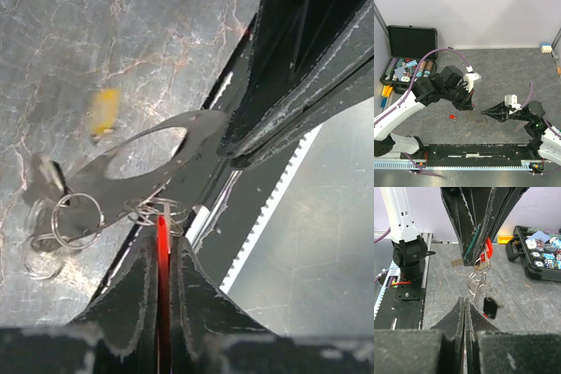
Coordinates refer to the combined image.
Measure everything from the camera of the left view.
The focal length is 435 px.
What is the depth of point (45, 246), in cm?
40.3
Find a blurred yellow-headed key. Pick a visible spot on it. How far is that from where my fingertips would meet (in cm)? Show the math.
Where the fingertips would meet: at (165, 243), depth ≈ 14.9 cm
Blurred yellow-headed key: at (103, 110), depth ≈ 40.4 cm
Ahead = object depth − fingertip depth = 40.4 − 14.9 = 25.5 cm
Right of the fingertips ≈ -6.1 cm
Down from the fingertips ≈ -9.1 cm
Straight-line distance = √(ahead² + right² + down²) = √(25.5² + (-6.1)² + (-9.1)²) = 27.8 cm
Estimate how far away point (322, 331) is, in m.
0.532
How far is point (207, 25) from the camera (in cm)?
42.7
